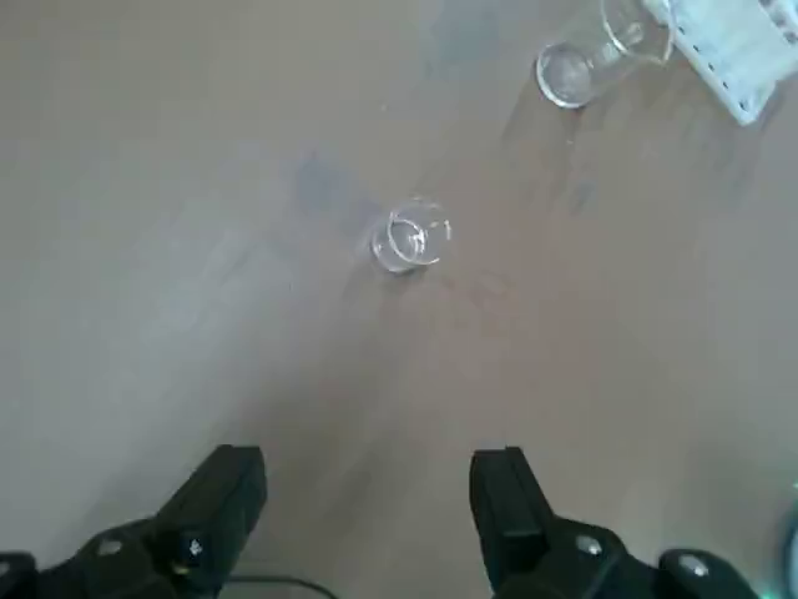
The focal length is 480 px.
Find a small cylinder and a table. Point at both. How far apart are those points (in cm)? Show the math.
Small cylinder: at (412, 235), depth: about 41.5 cm
Table: at (188, 251), depth: about 35.6 cm
Difference across the image: about 16.8 cm
Depth difference = 41.5 - 35.6 = 5.9 cm
Total distance = sqrt(difference across the image^2 + depth difference^2) = sqrt(16.8^2 + 5.9^2) = 17.8 cm
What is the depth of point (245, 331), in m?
0.365
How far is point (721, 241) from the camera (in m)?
0.537
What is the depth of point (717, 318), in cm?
52.5
